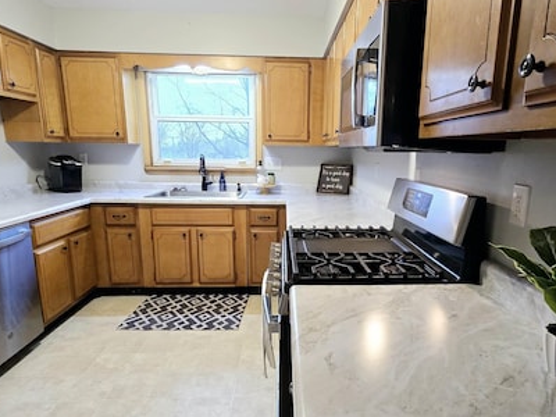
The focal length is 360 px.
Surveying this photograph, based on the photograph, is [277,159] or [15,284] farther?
[277,159]

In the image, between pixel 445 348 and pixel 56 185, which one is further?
pixel 56 185

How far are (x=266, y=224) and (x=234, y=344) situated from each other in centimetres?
111

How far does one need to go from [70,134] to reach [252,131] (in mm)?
1632

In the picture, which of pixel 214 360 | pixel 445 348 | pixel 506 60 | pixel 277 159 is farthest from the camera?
pixel 277 159

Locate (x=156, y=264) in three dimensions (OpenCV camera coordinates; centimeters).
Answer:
(-106, 51, 329)

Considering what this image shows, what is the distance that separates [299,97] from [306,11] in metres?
0.72

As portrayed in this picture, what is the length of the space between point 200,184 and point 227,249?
2.77ft

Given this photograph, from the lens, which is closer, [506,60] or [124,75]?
[506,60]

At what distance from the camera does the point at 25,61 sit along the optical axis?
10.1 ft

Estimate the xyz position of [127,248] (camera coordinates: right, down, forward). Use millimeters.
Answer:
(-1298, 360, 3267)

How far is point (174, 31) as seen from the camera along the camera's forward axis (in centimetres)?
339

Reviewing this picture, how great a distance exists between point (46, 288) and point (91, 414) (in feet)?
3.74

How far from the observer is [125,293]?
3365 millimetres

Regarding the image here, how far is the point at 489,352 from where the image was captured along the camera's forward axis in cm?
71

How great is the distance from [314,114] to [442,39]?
2.57 meters

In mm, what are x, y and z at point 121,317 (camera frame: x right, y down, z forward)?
(-1200, 864, 2892)

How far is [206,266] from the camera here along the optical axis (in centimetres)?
327

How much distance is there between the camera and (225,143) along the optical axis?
12.2 ft

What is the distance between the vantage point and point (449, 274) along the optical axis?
1124 mm

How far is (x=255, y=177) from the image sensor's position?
3.71m

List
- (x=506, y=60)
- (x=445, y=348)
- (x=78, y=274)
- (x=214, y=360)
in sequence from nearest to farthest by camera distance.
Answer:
(x=506, y=60)
(x=445, y=348)
(x=214, y=360)
(x=78, y=274)

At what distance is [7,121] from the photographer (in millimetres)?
3200
